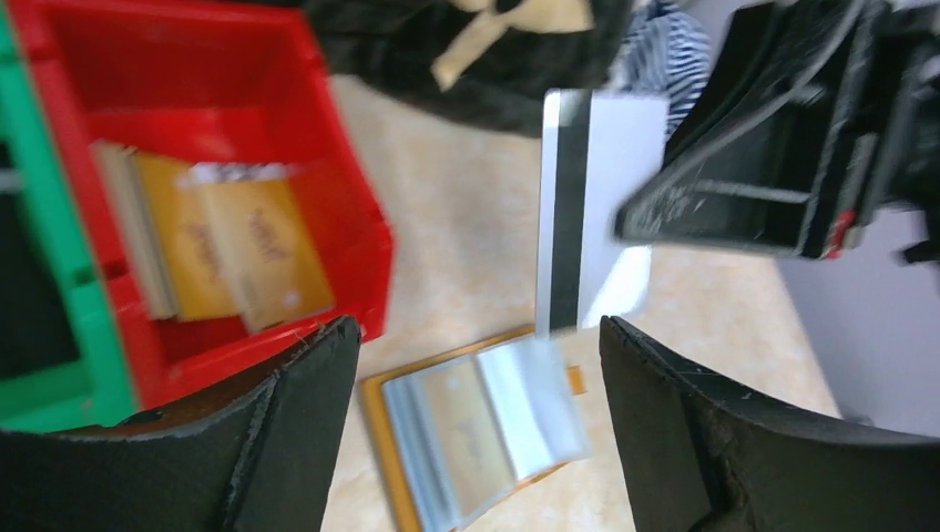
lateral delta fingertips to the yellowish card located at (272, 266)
11.8 centimetres to the left
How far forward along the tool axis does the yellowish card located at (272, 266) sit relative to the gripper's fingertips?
9.4 centimetres
